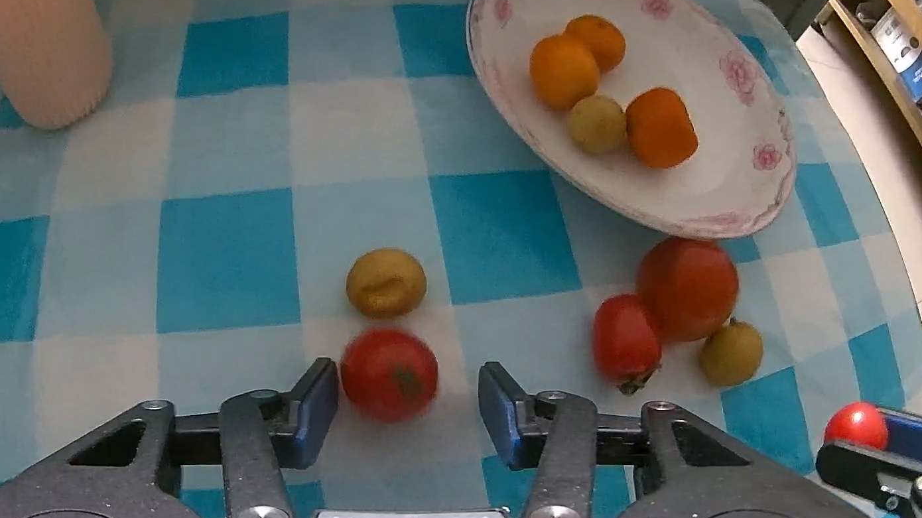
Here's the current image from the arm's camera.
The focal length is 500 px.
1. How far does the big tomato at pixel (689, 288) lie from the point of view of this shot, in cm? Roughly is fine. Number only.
16
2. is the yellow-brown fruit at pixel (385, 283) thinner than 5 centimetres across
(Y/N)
Y.
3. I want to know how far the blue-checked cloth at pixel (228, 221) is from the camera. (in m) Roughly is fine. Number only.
0.19
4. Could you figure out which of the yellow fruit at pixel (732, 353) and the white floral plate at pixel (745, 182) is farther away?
white floral plate
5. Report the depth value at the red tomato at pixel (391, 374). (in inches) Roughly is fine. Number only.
5
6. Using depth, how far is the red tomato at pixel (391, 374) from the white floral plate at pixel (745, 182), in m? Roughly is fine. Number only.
0.20
